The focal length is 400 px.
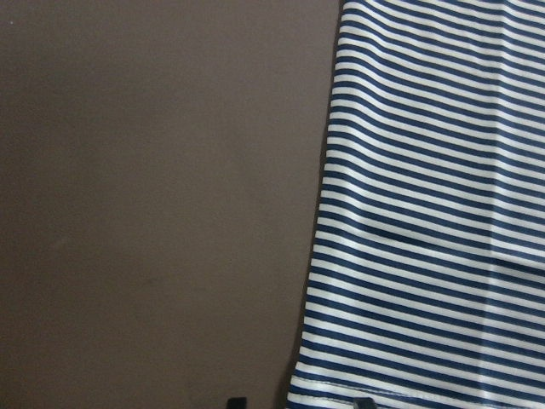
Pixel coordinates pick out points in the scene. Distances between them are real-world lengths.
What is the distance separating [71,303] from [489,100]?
0.723ft

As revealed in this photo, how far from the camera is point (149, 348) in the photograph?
173 mm

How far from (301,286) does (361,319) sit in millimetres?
31

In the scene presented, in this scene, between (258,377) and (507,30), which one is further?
(507,30)

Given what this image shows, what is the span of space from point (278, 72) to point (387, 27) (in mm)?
62

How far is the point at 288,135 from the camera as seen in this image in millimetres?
190

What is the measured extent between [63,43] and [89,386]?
0.158m

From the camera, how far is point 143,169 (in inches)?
7.21

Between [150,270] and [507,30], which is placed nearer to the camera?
[150,270]

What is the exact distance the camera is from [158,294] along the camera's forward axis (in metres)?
0.176

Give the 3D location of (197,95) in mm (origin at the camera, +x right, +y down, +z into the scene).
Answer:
(-36, -53, 189)

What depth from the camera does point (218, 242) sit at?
18.1 centimetres

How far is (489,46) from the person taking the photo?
0.667 feet

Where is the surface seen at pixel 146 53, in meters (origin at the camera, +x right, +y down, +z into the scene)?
(-0.061, -0.074, 0.190)

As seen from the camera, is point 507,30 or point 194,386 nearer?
point 194,386

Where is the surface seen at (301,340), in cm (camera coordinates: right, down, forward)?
(1.3, 6.0, 17.7)

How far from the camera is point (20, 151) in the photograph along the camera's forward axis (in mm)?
181

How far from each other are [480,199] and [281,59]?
0.118 m

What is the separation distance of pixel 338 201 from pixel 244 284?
0.058 m

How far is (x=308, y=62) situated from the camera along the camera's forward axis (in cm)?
19.5

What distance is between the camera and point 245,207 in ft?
0.603
